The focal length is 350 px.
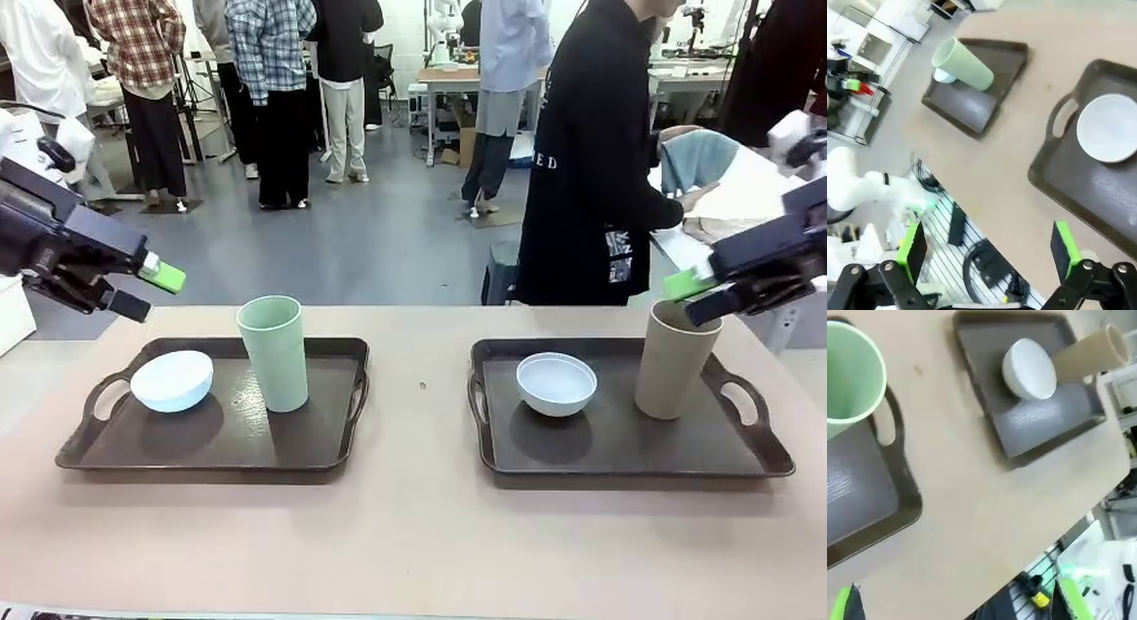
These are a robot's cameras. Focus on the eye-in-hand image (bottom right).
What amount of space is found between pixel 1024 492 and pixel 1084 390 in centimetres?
35.5

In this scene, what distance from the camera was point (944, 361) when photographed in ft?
1.779

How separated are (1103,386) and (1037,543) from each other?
54.1 cm

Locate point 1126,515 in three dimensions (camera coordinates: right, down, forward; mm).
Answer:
(1181, 395, 2671)

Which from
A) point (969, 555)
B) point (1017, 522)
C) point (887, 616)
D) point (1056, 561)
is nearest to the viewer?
point (887, 616)

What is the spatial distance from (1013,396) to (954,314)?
0.182 metres

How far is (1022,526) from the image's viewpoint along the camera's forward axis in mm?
579

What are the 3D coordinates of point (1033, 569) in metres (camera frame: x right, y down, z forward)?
(0.119, 0.241, 0.783)

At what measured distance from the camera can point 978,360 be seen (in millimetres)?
589

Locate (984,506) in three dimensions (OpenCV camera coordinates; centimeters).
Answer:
(0.3, 6.3, 53.2)

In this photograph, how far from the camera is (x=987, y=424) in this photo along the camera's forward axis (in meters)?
0.577

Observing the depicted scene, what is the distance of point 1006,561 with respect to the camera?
1.764ft

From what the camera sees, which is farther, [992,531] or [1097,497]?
[1097,497]

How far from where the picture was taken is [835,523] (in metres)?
0.374

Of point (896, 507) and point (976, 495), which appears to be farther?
point (976, 495)

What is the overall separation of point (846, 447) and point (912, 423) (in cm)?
10.7

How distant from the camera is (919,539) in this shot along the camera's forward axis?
44.7 cm

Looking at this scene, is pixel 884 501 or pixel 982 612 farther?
pixel 982 612

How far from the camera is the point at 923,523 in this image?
456 millimetres

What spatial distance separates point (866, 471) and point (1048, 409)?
1.339 ft

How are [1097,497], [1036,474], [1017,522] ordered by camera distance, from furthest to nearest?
1. [1097,497]
2. [1036,474]
3. [1017,522]

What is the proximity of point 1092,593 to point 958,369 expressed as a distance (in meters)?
0.654

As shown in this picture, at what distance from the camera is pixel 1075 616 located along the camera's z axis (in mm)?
109
